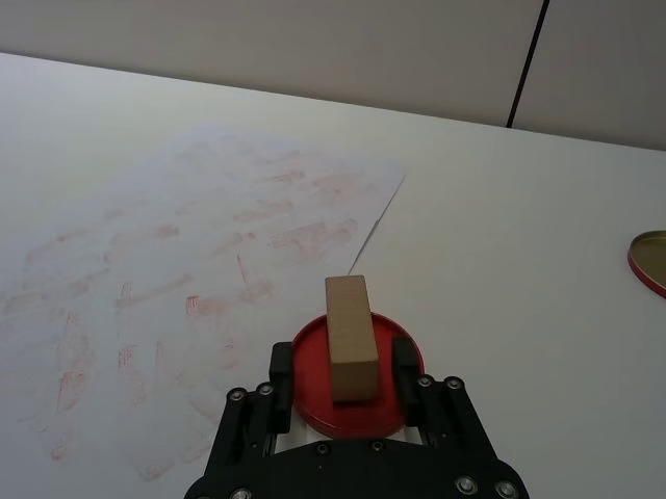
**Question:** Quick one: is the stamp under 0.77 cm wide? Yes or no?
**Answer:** No

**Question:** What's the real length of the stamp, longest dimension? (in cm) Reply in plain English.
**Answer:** Around 5.4 cm long.

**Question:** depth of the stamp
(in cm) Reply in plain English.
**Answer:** Close to 16.9 cm.

